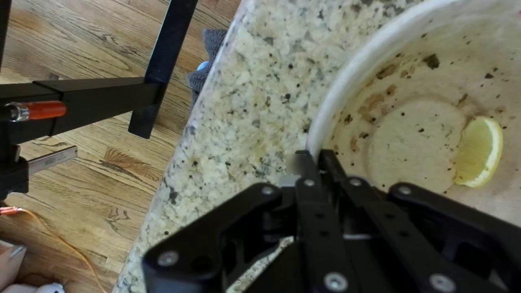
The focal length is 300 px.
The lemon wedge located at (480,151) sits 20.6 cm from the camera.
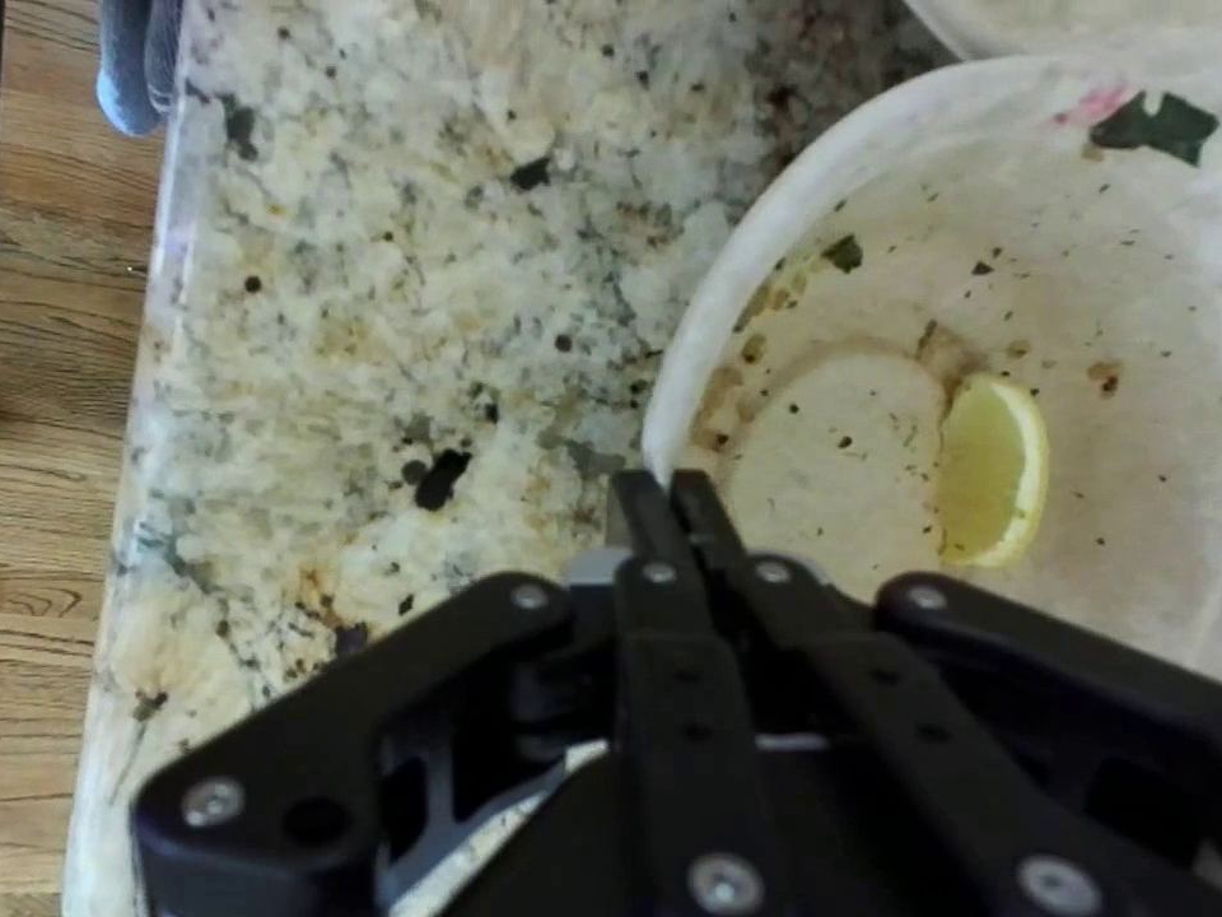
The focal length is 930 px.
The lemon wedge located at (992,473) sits 24.0 cm from the camera.
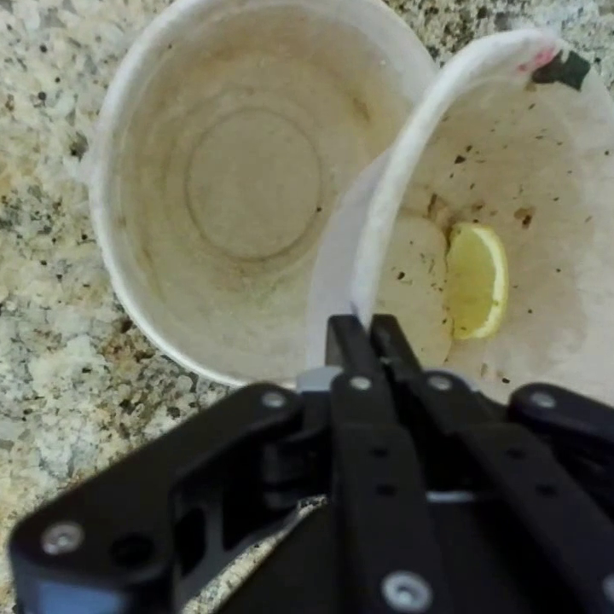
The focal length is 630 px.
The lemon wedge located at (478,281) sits 23.8 cm from the camera.
